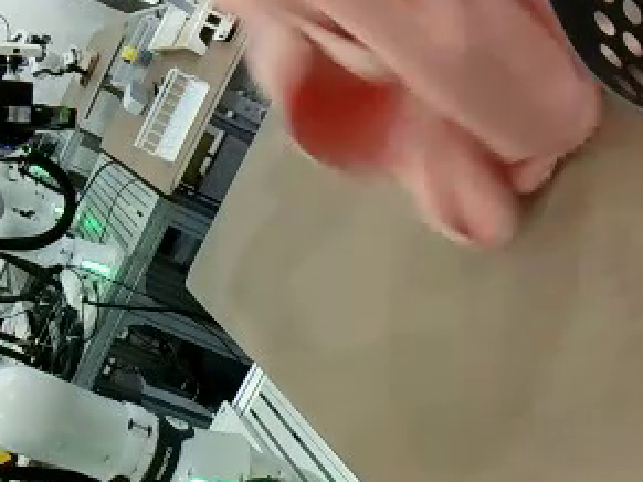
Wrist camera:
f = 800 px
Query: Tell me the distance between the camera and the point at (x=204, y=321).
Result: About 93.1 inches.
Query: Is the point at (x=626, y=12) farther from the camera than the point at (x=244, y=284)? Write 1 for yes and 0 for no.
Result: 0
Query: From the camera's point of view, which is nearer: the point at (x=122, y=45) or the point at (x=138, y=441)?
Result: The point at (x=138, y=441).
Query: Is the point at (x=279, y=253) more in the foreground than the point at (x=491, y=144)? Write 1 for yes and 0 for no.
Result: 0
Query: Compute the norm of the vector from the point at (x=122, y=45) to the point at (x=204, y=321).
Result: About 42.7 inches.
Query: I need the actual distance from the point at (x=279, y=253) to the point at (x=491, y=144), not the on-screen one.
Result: About 16.7 inches.
